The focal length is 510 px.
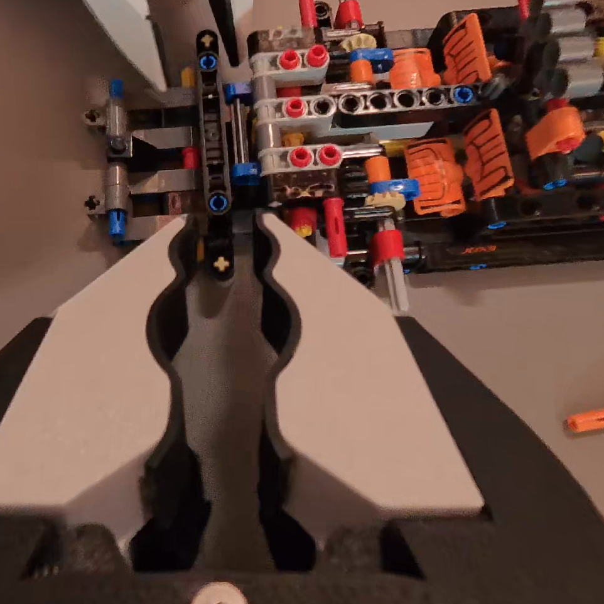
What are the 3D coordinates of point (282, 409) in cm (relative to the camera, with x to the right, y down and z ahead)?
(-0.4, 1.6, 7.8)

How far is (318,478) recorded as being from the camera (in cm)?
7.1

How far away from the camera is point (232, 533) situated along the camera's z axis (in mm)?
146

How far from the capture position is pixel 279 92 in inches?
6.00

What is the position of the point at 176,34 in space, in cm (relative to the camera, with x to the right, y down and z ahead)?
(-5.0, -10.5, 18.6)

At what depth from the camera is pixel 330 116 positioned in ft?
0.474

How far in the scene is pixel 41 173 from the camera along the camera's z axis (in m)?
0.166

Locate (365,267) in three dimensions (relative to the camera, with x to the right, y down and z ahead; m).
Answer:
(0.017, -0.011, 0.154)

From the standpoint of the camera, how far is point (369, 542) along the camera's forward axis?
63 millimetres

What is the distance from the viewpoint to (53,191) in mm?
165

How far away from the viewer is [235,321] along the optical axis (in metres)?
0.161

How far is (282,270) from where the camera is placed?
0.351ft
